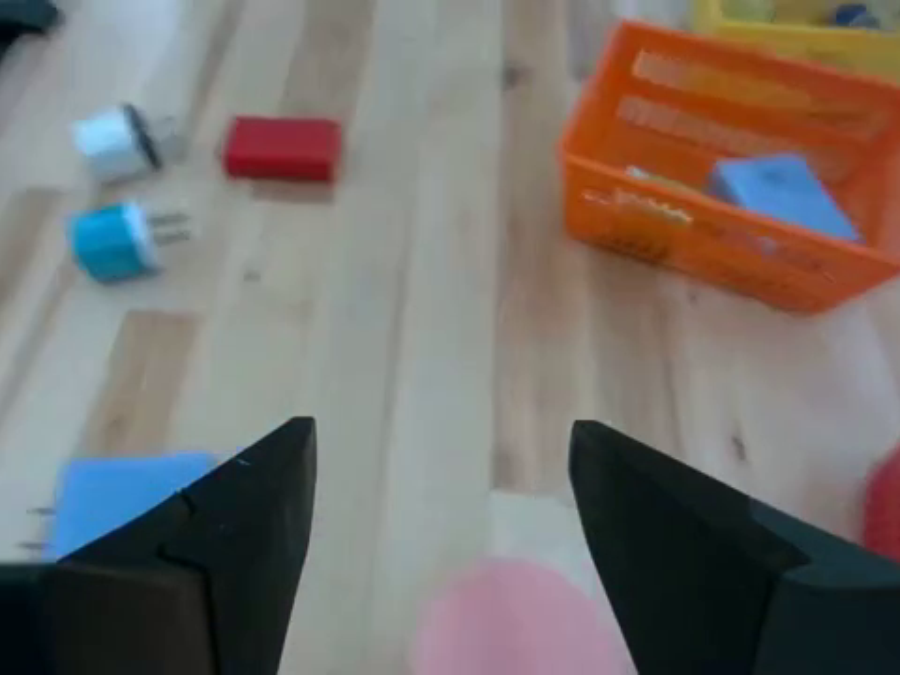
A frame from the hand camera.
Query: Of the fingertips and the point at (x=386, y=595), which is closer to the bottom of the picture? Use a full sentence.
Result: The point at (x=386, y=595) is closer to the bottom edge than the fingertips.
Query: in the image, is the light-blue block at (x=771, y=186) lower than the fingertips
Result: Nope.
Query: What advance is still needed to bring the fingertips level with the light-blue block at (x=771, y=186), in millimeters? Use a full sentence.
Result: The light-blue block at (x=771, y=186) lies ahead of the gripper tips, along the gripper axis, by 200 millimeters.
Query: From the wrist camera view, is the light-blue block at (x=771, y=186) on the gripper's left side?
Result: Nope
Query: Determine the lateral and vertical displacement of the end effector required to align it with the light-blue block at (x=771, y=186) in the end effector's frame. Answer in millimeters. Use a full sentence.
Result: The in-plane displacement from the gripper axis to the light-blue block at (x=771, y=186) amounts to 172 millimeters to the right and 24 millimeters up.
